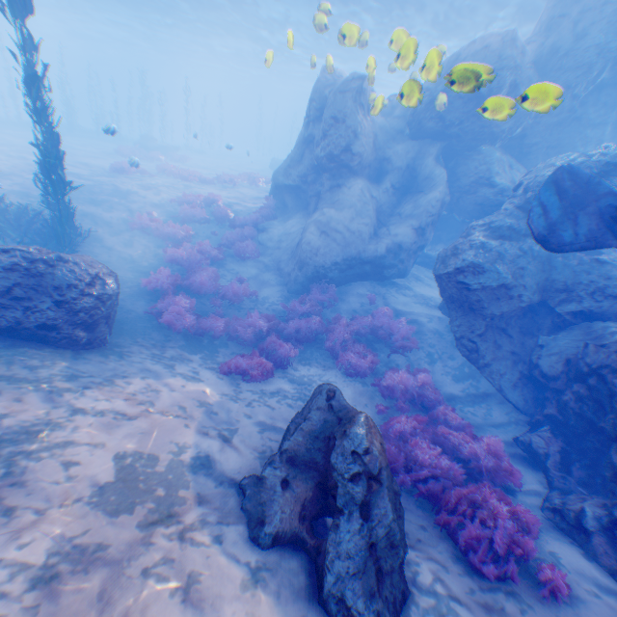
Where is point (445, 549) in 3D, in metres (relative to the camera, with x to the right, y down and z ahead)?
(2.07, 3.64, 4.64)

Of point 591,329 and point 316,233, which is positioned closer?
point 591,329

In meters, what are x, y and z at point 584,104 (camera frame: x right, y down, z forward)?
(11.80, -8.71, 13.18)

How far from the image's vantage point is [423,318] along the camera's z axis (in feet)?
38.3

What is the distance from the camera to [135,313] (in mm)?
9539

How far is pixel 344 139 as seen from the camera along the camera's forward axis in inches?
478

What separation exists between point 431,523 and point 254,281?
10108mm

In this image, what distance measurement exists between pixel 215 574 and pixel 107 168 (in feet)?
82.6

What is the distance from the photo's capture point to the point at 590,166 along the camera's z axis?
30.2ft

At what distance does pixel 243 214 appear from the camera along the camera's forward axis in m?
16.8

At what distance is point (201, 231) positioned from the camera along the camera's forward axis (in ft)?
51.0

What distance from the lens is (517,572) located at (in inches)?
175

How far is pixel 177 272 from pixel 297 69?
47.8 meters

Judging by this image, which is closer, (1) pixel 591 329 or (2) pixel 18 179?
(1) pixel 591 329

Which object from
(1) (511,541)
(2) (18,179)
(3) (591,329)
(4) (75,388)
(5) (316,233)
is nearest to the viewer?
(1) (511,541)

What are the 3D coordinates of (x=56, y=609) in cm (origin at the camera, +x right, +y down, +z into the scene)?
(-207, 248, 254)

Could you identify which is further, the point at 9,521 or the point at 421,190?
the point at 421,190

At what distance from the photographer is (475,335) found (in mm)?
8836

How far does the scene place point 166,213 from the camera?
15961 millimetres

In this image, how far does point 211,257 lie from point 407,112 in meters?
11.1

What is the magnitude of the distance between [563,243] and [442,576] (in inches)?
258

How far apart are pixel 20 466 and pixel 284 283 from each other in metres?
9.92

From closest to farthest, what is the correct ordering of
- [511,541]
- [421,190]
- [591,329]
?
[511,541]
[591,329]
[421,190]
